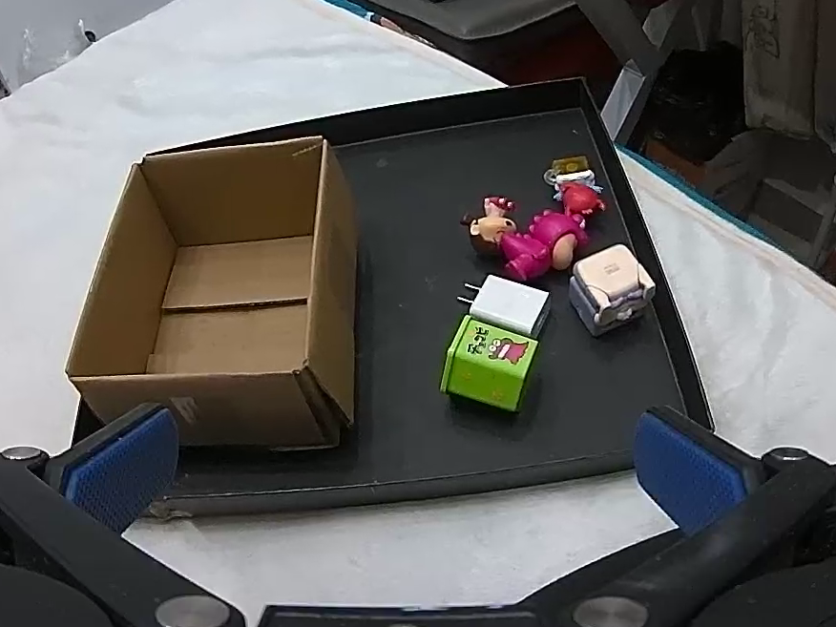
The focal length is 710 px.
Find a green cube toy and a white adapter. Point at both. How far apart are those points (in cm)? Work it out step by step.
Green cube toy: at (487, 365), depth: about 40.4 cm
White adapter: at (518, 308), depth: about 45.9 cm
Gap in the image plane: about 3.8 cm
Depth gap = 45.9 - 40.4 = 5.5 cm
Straight-line distance = sqrt(gap in the image plane^2 + depth gap^2) = sqrt(3.8^2 + 5.5^2) = 6.7 cm
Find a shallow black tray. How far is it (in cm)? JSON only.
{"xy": [423, 162], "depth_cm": 59.3}
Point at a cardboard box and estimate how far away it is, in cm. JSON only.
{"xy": [221, 300], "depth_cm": 51.2}
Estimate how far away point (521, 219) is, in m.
0.532
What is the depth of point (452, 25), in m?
0.795
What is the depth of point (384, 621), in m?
0.056
